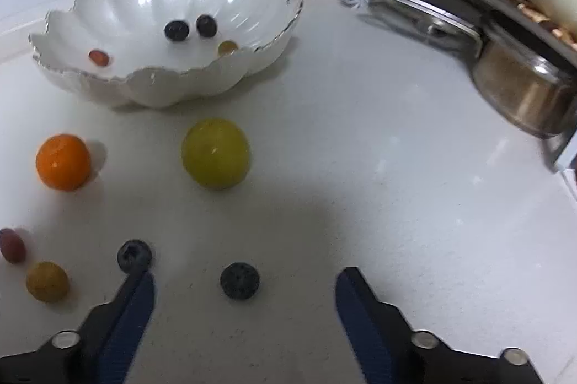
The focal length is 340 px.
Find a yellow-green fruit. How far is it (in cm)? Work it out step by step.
Position in the image: (217, 152)
Edges: (215, 117), (215, 190)
Size in the image = 190 - 117 = 73 px
Actual size ≈ 4.9 cm
Distance = focal length · actual size / size in the image = 340 · 4.9 / 73 = 22.8 cm
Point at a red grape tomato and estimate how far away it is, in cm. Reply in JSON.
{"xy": [11, 244], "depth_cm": 19.4}
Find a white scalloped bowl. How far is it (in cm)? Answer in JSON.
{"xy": [152, 88], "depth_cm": 24.3}
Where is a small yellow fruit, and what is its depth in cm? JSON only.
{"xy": [47, 281], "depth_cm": 17.4}
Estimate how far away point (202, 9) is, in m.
0.402
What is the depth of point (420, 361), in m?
0.065
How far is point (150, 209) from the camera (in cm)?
23.3
